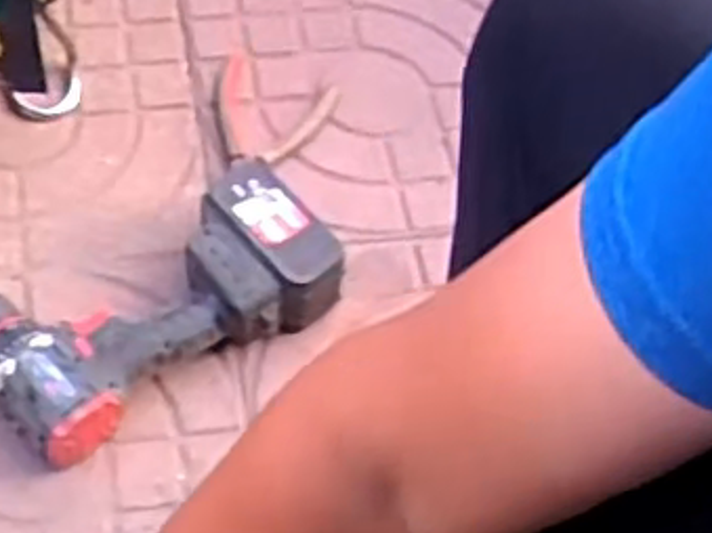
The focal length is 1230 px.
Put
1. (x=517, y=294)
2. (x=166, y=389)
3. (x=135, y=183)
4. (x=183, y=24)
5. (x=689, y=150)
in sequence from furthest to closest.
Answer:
1. (x=183, y=24)
2. (x=135, y=183)
3. (x=166, y=389)
4. (x=517, y=294)
5. (x=689, y=150)

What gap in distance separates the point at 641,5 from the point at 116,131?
61.9 centimetres

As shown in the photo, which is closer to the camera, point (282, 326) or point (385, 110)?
point (282, 326)

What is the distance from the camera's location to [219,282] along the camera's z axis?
0.863 m

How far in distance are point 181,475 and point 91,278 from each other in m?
0.173

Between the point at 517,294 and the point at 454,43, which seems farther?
the point at 454,43

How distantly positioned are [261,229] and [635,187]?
21.69 inches

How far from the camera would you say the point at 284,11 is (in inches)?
43.86

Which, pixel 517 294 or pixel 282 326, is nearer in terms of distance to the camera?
pixel 517 294

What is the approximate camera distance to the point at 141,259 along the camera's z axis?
0.937 m

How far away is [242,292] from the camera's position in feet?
2.811

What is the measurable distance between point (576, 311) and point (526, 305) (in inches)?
0.86

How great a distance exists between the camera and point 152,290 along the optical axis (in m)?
0.925

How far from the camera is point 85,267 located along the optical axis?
926 millimetres

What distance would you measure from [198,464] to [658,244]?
1.879ft

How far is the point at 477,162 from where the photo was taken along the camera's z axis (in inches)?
19.26

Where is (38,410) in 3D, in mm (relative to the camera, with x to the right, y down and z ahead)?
(-206, 94, 799)

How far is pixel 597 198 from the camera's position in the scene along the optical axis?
0.359m

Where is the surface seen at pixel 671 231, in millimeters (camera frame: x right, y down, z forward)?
(83, -9, 329)

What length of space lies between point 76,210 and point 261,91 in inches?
7.79

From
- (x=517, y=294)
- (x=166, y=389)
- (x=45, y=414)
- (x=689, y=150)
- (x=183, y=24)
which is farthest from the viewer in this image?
(x=183, y=24)

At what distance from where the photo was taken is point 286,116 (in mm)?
1039

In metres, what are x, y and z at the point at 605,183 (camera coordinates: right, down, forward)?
(0.072, -0.024, 0.358)
